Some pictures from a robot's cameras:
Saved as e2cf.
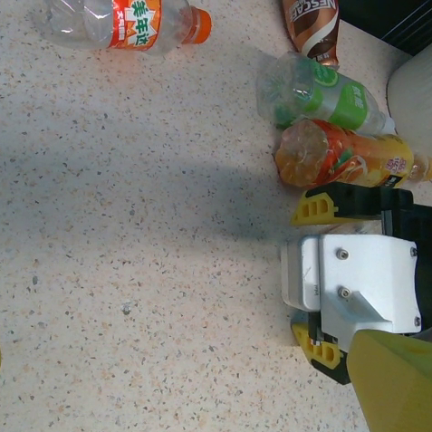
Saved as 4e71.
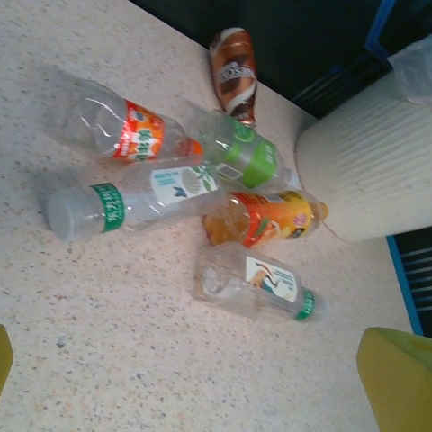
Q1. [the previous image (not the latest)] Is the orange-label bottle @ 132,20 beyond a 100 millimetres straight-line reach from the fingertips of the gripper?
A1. Yes.

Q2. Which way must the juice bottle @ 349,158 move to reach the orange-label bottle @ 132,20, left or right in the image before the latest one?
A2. left

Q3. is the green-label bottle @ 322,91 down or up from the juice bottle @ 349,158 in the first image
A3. up

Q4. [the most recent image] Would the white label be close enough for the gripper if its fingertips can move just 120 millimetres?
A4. No.

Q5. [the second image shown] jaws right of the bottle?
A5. No.

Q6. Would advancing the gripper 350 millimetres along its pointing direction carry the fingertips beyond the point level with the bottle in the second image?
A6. Yes.

